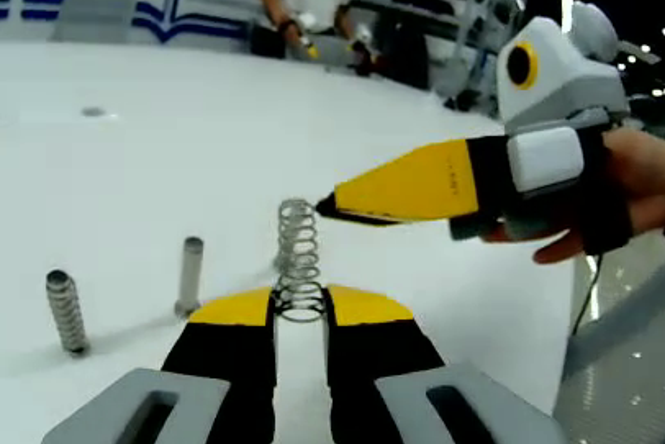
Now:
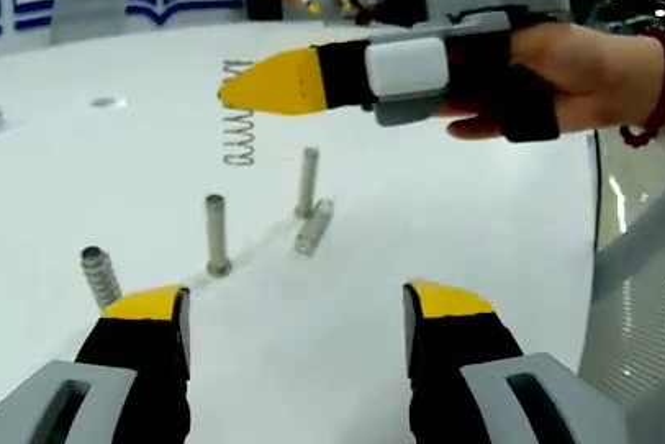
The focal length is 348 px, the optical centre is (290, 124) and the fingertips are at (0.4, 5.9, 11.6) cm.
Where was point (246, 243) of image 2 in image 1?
[216, 289]
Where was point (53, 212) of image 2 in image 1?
[25, 219]
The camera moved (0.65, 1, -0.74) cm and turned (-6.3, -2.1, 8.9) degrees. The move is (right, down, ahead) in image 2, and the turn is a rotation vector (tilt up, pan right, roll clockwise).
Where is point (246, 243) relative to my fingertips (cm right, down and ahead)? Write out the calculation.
In image 1: (216, 289)
Lens distortion: too large to triangulate
Depth ≈ 24.0 cm
Right of the camera ≈ -3.2 cm
Down from the camera ≈ 8.6 cm
Offset = (right, down, depth) − fingertips = (-3.2, 8.6, 24.0) − (0.4, 5.9, 11.6) = (-3.6, 2.7, 12.4) cm
Is that point where the fingertips would close? no
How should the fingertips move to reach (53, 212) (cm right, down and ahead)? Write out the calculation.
In image 1: (25, 219)
Lens distortion: too large to triangulate
Depth ≈ 23.6 cm
Right of the camera ≈ -19.9 cm
Down from the camera ≈ 7.3 cm
Offset = (right, down, depth) − fingertips = (-19.9, 7.3, 23.6) − (0.4, 5.9, 11.6) = (-20.3, 1.4, 12.0) cm
Is that point where the fingertips would close? no
